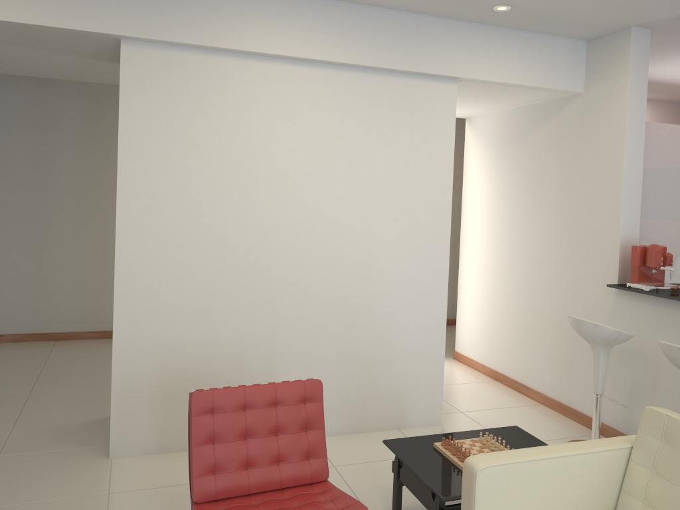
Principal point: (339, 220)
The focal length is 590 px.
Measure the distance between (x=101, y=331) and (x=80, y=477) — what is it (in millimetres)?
3659

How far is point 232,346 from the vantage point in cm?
413

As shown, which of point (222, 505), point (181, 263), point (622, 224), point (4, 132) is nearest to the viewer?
point (222, 505)

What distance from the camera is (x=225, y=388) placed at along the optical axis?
9.61ft

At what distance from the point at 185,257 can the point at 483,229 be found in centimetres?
347

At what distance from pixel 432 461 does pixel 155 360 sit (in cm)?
197

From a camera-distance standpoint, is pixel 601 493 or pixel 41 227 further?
pixel 41 227

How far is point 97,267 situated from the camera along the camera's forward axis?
276 inches

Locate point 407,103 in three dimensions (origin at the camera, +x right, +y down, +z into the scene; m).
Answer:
(0.52, -0.89, 4.50)

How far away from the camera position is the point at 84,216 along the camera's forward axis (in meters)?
6.94

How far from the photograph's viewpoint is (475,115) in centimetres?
641

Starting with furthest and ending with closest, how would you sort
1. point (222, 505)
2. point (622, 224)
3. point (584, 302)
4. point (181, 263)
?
1. point (584, 302)
2. point (622, 224)
3. point (181, 263)
4. point (222, 505)

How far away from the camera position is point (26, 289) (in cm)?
677

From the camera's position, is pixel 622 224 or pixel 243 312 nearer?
pixel 243 312

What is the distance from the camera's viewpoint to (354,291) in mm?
4423

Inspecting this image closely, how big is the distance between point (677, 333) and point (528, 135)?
2.29 m

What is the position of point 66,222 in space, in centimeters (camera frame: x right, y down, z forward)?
(-320, 2, 688)

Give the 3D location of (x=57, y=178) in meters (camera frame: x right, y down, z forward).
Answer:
(-3.28, -0.48, 6.83)

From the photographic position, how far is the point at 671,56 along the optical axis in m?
5.33

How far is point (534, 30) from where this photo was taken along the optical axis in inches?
185

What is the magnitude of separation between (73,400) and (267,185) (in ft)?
8.51

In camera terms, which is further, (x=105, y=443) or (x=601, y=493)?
(x=105, y=443)

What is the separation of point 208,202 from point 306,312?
1.06 m
